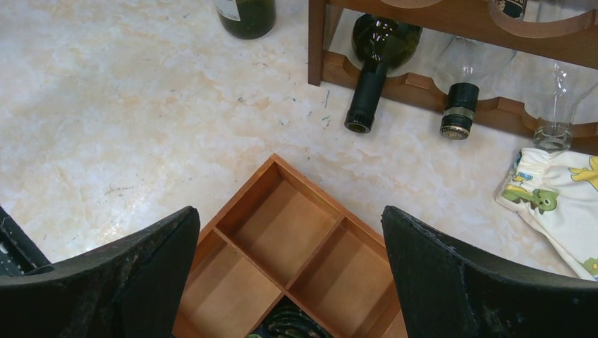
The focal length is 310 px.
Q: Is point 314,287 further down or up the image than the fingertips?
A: In the image, point 314,287 appears further down.
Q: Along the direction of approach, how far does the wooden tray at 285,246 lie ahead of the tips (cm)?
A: Roughly 6.0 cm.
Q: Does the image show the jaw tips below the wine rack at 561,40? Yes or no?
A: Yes.
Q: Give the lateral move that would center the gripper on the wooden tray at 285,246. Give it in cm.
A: Should be 1.0 cm left.
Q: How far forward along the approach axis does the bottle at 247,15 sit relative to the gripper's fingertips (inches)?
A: 11.2 in along the approach axis.
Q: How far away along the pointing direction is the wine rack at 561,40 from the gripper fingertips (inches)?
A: 5.4 in.
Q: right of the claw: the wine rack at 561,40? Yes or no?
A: yes
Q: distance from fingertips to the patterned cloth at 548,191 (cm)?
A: The fingertips are 28.7 cm from the patterned cloth at 548,191.
